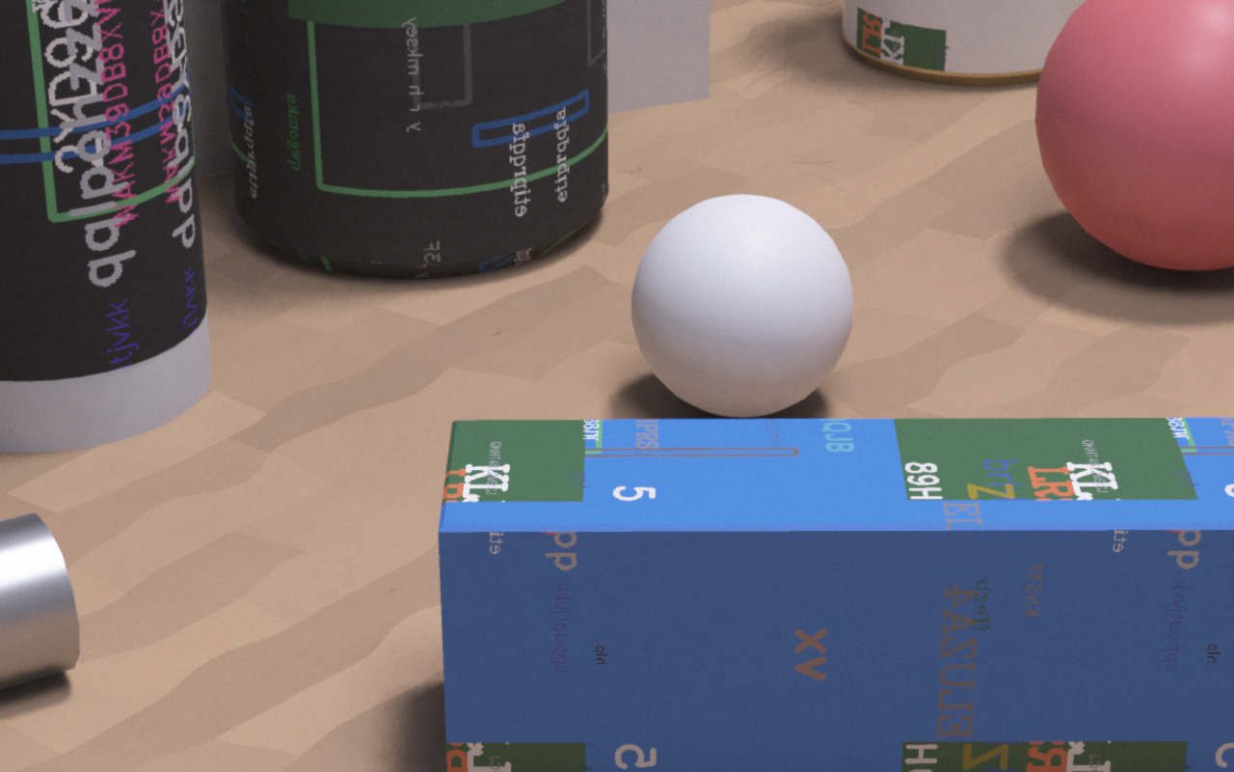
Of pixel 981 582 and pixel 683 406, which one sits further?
pixel 683 406

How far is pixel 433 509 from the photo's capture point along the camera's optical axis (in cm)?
53.1

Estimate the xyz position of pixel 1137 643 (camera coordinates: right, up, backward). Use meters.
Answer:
(0.078, -0.038, -0.434)

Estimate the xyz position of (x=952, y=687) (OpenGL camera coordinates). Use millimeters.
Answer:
(51, -45, -437)

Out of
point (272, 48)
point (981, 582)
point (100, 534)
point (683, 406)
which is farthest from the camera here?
point (272, 48)

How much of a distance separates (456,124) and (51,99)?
0.348ft

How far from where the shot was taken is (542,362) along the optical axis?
0.59m

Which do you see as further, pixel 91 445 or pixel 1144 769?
pixel 91 445

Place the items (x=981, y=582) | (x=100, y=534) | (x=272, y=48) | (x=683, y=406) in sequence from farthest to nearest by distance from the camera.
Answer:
(x=272, y=48) → (x=683, y=406) → (x=100, y=534) → (x=981, y=582)

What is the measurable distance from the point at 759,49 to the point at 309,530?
0.897 feet

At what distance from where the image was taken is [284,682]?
47.7 cm

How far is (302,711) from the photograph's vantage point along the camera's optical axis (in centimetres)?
47.0

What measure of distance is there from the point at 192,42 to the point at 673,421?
24.9cm

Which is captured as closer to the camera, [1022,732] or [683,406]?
[1022,732]

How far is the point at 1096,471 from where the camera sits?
0.44m

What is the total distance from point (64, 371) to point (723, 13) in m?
0.29

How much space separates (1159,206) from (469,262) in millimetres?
145

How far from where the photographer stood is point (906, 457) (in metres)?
0.45

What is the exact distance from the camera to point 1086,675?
436mm

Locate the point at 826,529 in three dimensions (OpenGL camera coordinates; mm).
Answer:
(31, -21, -426)

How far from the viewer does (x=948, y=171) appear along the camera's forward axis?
2.224ft

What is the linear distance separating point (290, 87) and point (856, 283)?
0.417ft

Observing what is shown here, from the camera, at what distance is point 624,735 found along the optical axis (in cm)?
44.2
